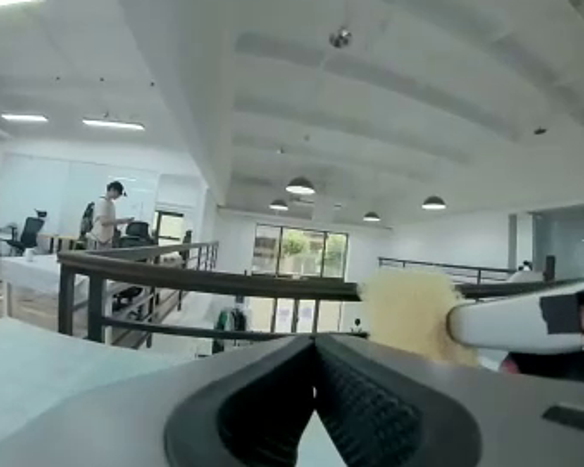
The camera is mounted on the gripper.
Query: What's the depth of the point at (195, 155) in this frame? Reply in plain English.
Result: 3.16m.
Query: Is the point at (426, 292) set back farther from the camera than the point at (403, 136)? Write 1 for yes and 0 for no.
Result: 0
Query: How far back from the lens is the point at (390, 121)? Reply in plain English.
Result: 4.17m from the camera.
